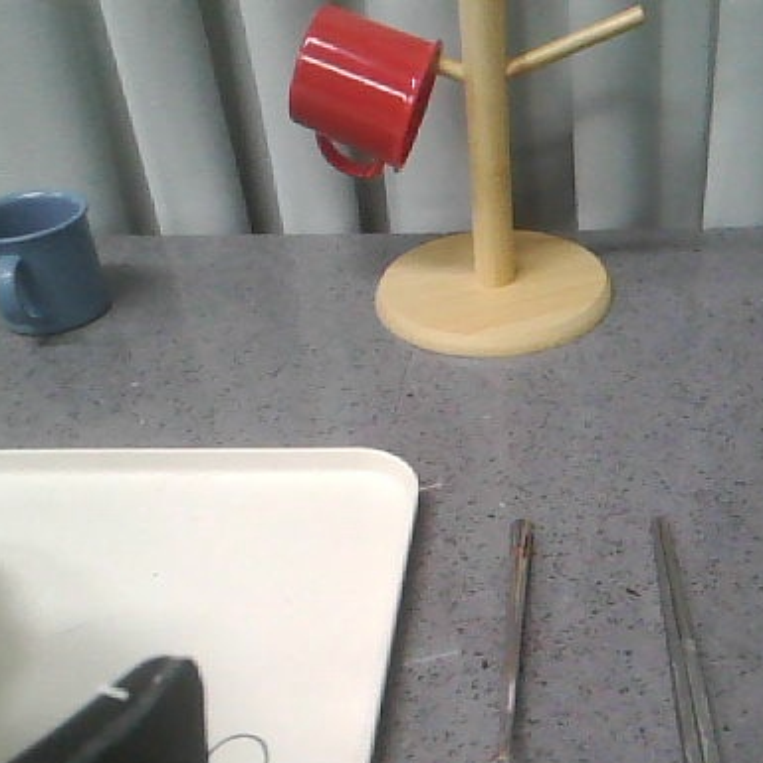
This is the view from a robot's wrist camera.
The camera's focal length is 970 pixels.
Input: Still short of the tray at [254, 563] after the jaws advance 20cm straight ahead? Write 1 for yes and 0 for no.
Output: 1
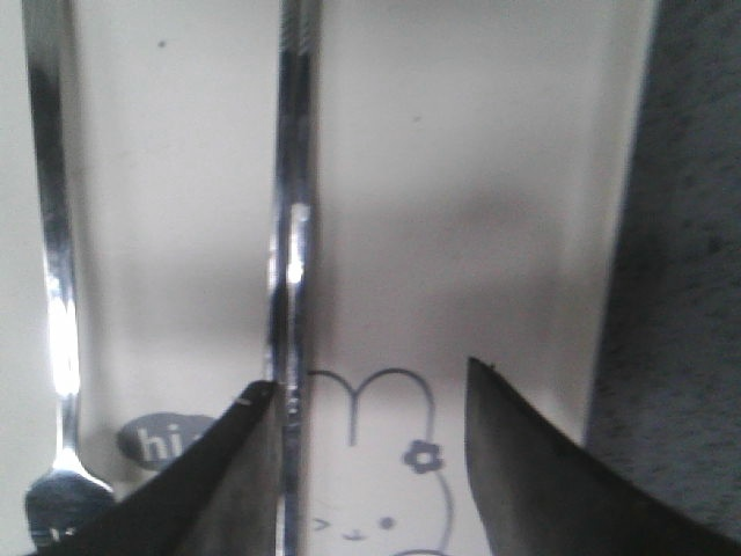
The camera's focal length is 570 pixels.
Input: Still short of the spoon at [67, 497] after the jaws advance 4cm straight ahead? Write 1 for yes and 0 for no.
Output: 0
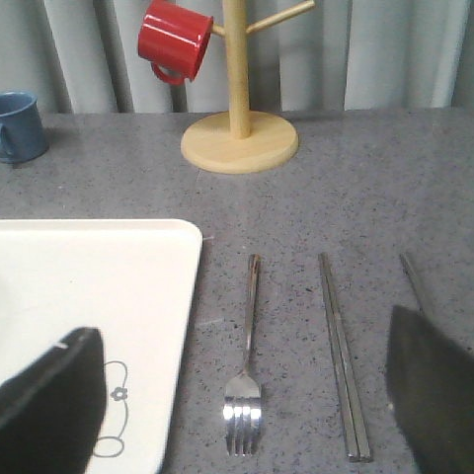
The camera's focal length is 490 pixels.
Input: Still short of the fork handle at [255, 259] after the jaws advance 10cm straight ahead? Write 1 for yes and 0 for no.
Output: 1
